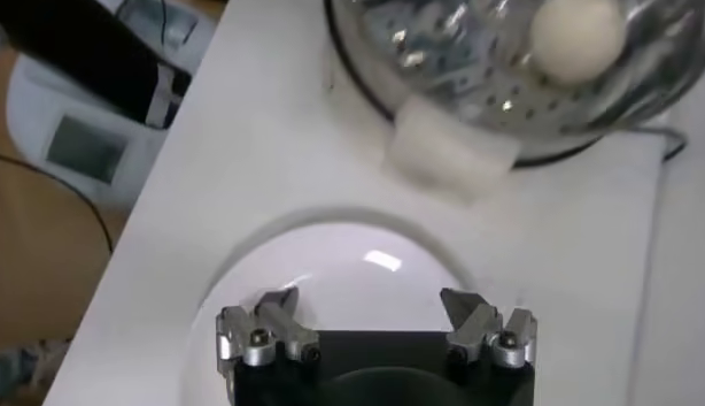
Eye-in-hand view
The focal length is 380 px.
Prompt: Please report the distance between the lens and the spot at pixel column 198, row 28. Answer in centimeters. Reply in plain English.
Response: Seen from the camera, the spot at pixel column 198, row 28 lies at a depth of 106.5 centimeters.

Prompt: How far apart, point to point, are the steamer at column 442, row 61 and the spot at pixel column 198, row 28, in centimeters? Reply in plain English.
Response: The steamer at column 442, row 61 and the spot at pixel column 198, row 28 sit about 97.6 centimeters from each other.

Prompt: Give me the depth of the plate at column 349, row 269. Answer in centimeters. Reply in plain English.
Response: The z-distance from the camera to the plate at column 349, row 269 is 41.0 centimeters.

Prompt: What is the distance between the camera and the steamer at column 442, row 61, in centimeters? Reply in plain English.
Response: The steamer at column 442, row 61 sits 31.7 centimeters from the camera.

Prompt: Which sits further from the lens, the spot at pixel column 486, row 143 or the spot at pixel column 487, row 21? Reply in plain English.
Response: Of the spot at pixel column 487, row 21 and the spot at pixel column 486, row 143, the one sitting further away is the spot at pixel column 487, row 21.

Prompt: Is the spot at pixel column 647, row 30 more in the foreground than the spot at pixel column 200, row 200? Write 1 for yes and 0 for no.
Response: 1

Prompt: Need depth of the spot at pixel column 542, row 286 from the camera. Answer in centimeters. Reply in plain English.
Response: The camera's distance to the spot at pixel column 542, row 286 comes out to 44.1 centimeters.

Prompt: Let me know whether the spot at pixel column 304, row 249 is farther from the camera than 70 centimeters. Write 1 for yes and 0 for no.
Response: 0

